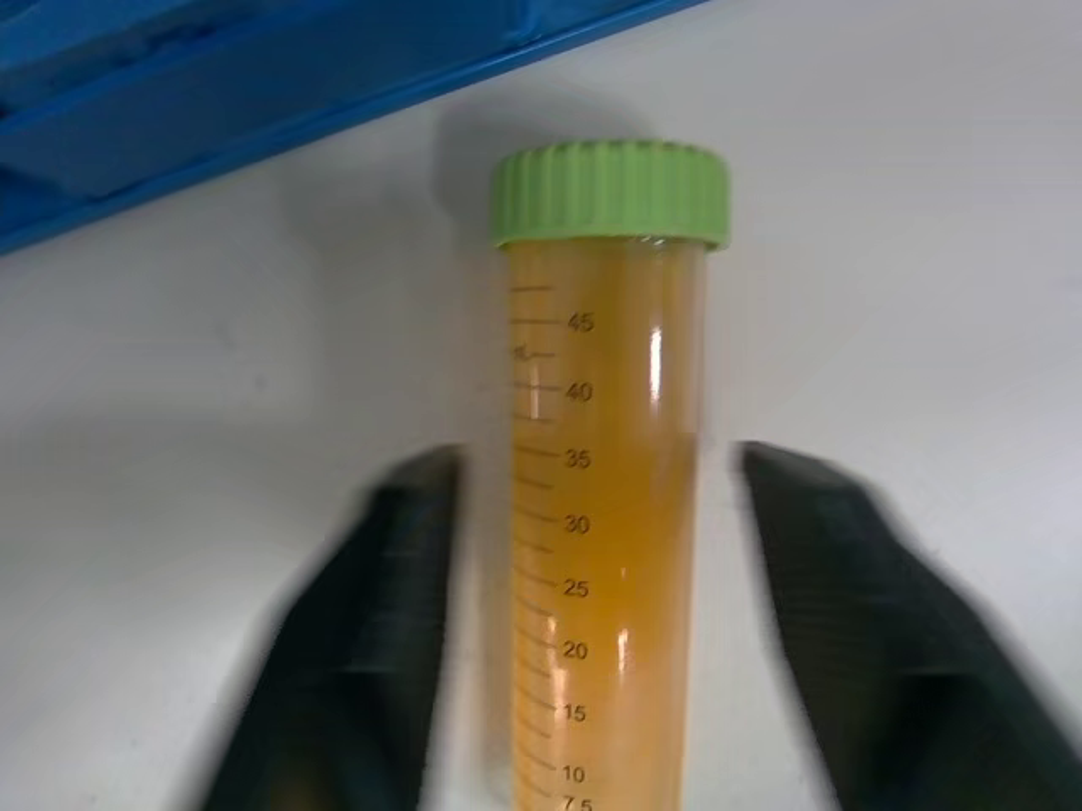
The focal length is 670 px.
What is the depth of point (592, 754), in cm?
10.6
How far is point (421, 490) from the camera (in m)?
0.089
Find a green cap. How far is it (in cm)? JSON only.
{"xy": [572, 190], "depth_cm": 9.1}
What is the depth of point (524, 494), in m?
0.103
